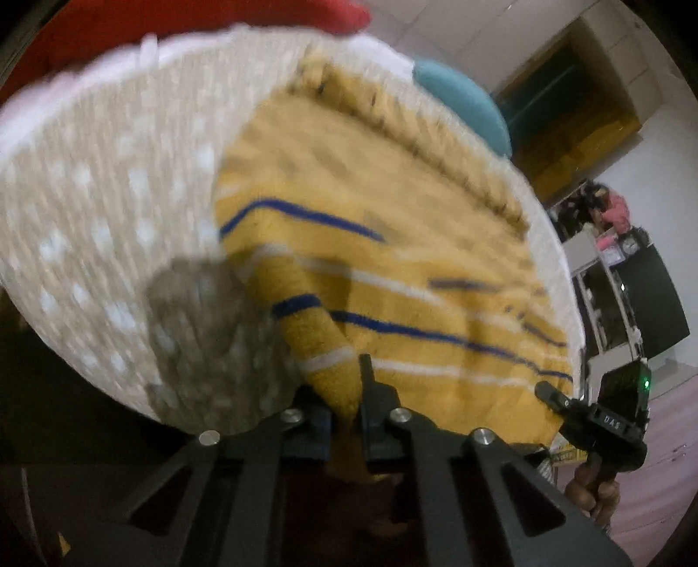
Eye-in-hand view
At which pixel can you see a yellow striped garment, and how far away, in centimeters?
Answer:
(393, 261), 13.8 cm
